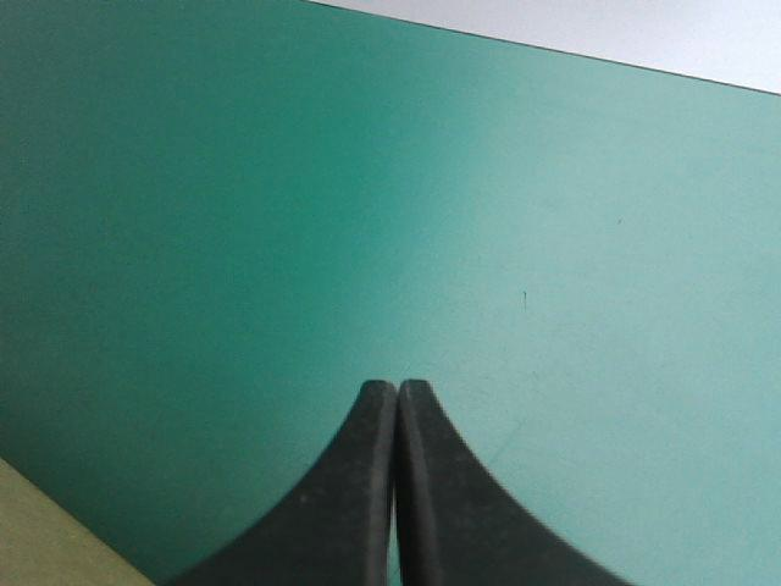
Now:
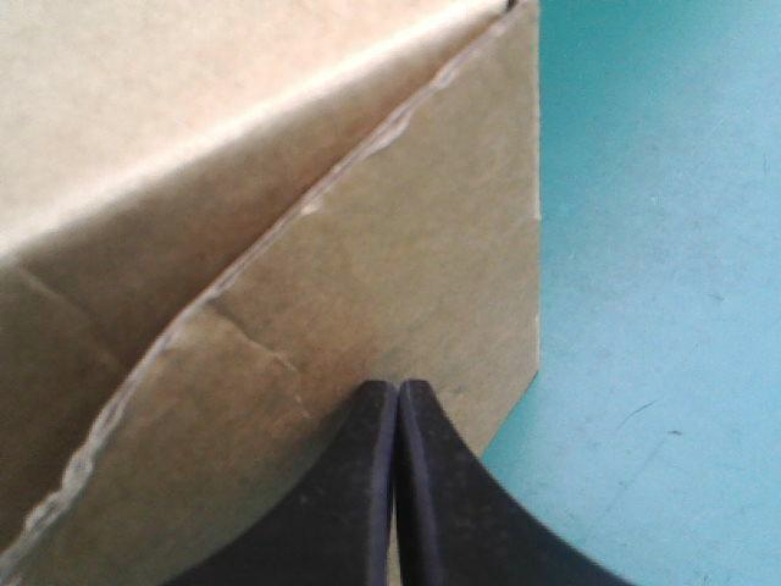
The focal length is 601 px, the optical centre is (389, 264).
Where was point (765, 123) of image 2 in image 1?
hidden
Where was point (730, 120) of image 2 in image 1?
hidden
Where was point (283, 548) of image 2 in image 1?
on the gripper
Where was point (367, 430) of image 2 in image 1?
on the gripper
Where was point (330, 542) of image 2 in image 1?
on the gripper
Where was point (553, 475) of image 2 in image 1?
out of view
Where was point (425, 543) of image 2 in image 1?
on the gripper
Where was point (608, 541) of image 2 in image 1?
out of view
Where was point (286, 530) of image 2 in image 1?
on the gripper
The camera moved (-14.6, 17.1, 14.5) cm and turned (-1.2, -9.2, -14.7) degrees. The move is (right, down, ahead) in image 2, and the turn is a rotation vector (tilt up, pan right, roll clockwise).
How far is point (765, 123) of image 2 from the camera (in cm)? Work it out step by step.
Same point in image 1: hidden, so can't triangulate
Depth by eye ≈ 26.5 cm
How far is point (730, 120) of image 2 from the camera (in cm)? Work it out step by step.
Same point in image 1: hidden, so can't triangulate
Depth by eye ≈ 26.9 cm
